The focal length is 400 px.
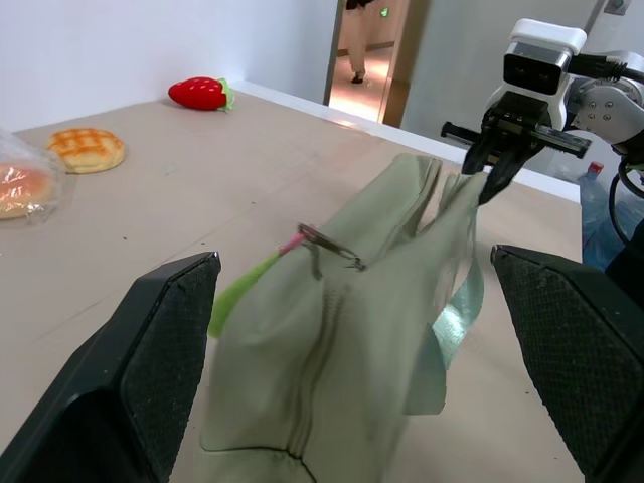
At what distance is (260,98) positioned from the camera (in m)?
0.857

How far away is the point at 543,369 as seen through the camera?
7.9 centimetres

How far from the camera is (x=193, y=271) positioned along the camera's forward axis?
0.087m

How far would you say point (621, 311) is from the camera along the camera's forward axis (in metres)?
0.065

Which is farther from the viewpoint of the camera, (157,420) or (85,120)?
(85,120)

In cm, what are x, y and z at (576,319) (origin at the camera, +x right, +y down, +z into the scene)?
(4.4, 1.4, 6.9)

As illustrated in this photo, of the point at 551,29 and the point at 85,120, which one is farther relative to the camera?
the point at 85,120

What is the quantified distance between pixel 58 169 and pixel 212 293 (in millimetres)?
469

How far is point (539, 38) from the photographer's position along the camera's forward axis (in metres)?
0.273

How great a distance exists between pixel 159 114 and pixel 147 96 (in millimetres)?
66

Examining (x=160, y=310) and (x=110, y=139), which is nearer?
(x=160, y=310)

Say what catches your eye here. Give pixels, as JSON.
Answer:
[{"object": "green plush keychain", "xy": [233, 294]}]

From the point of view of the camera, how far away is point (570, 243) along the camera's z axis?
0.530 meters

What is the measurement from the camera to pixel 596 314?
6.5 cm

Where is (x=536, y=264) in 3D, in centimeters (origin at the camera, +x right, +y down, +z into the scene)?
(4.4, 0.5, 8.2)

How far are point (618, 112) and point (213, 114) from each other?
24.59 inches

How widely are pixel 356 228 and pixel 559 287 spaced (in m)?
0.136

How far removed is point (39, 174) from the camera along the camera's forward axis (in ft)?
1.406
